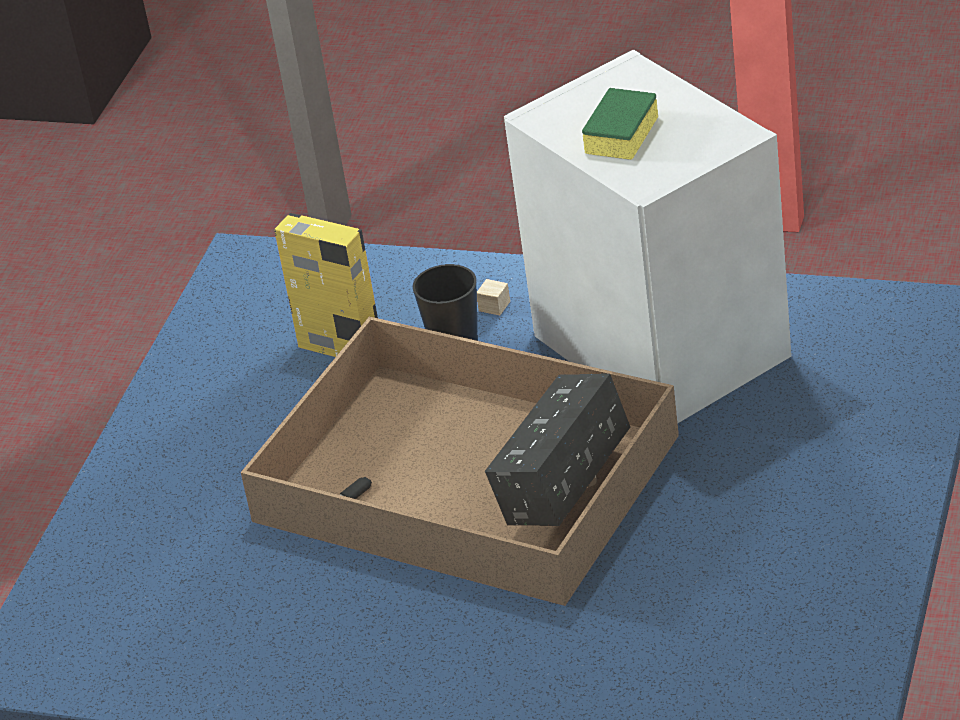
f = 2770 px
the depth at the box at 558,450 in meters?
3.03

the depth at the cup at 448,300 in meters?
3.35

the depth at pixel 573,158 in meters?
3.10

the depth at the sponge at 620,123 in meters?
3.09

the depth at pixel 509,593 in meters?
3.02

the depth at pixel 678,68 in meters?
5.44

Is pixel 361,517 at less than 1 m from the camera?
nope

